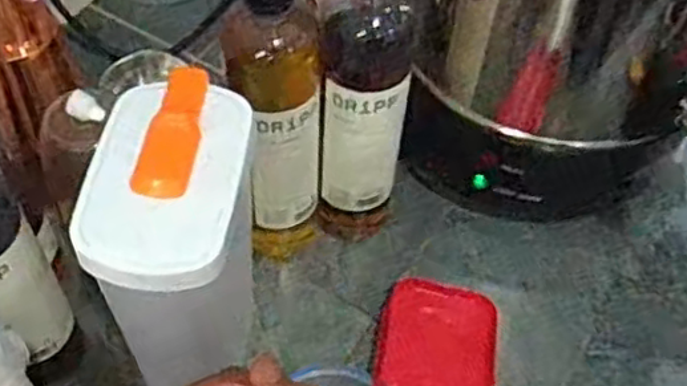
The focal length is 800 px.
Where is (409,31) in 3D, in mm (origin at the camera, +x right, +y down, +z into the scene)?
(43, -105, 526)

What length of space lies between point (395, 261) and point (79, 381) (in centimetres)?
28.0

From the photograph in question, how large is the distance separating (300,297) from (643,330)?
0.281 m

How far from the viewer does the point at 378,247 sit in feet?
2.289

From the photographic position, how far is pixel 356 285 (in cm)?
67.4

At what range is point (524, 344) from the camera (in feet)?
2.139

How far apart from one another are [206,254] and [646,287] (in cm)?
44.2

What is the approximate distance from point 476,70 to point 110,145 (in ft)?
1.023

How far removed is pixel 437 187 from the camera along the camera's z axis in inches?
28.68

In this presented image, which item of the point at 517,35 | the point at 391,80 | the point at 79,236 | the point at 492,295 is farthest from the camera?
the point at 492,295

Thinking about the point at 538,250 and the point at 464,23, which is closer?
the point at 464,23

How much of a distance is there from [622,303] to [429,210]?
0.177 m

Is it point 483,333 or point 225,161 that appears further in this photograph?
point 483,333

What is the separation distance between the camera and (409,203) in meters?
0.718

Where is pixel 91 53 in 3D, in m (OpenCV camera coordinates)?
(-0.257, -0.142, 0.798)

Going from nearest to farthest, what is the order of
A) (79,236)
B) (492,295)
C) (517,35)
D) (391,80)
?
(79,236) < (391,80) < (517,35) < (492,295)

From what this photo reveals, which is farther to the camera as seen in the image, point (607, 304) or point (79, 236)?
point (607, 304)

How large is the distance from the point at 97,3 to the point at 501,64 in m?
0.472

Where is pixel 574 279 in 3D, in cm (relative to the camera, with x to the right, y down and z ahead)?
(19.6, 7.4, 69.2)

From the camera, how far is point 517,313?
0.667 meters

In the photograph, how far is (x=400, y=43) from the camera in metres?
0.528

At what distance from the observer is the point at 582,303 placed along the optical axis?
68.1 centimetres

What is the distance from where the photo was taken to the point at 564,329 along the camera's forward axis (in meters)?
0.665
